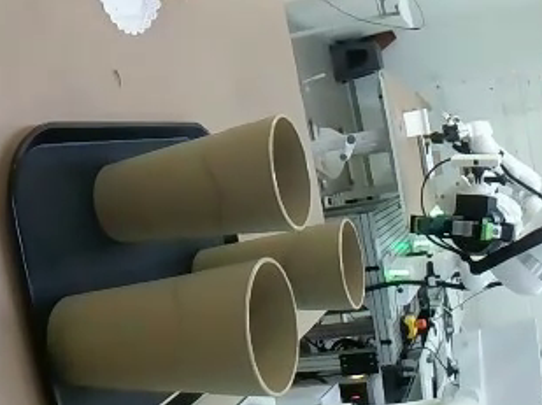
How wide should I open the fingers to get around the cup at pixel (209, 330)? 7.2 cm
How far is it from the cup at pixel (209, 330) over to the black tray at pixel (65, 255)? 15.2 cm
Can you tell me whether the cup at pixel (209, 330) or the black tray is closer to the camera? the cup
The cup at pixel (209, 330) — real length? 16.8 cm
